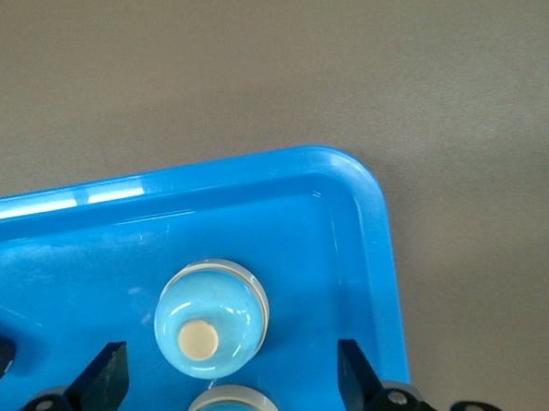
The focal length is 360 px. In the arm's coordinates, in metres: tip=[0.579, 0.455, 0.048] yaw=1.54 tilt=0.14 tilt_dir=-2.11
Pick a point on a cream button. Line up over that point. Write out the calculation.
Cream button: pixel (196, 337)
Where the gripper would land: (237, 335)
Offset right in the picture ≈ -0.018 m
Offset up in the picture ≈ 0.001 m
Picture right, in the arm's axes = (cos(yaw), sin(yaw)) = (cos(1.54), sin(1.54)) = (0.031, 1.000)
Picture up, in the arm's axes = (-sin(yaw), cos(yaw)) = (-1.000, 0.031)
Move = offset right × picture right + offset up × picture up = -0.018 × (0.031, 1.000) + 0.001 × (-1.000, 0.031) = (-0.002, -0.018) m
New position = tip + move = (0.579, 0.455) + (-0.002, -0.018) = (0.577, 0.437) m
Length of the move = √((-0.002)² + (-0.018)²) = 0.018 m
Already lined up (within 0.02 m)? 0.018 < 0.02, so yes
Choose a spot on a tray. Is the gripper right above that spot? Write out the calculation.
Tray: pixel (65, 268)
Where the gripper would land: (237, 335)
Offset right in the picture ≈ -0.113 m
Offset up in the picture ≈ 0.027 m
Picture right, in the arm's axes = (cos(yaw), sin(yaw)) = (cos(1.54), sin(1.54)) = (0.031, 1.000)
Picture up, in the arm's axes = (-sin(yaw), cos(yaw)) = (-1.000, 0.031)
Move = offset right × picture right + offset up × picture up = -0.113 × (0.031, 1.000) + 0.027 × (-1.000, 0.031) = (-0.031, -0.112) m
New position = tip + move = (0.579, 0.455) + (-0.031, -0.112) = (0.548, 0.343) m
Length of the move = √((-0.031)² + (-0.112)²) = 0.116 m
Lined up (within 0.02 m)? 0.116 ≥ 0.02, so no
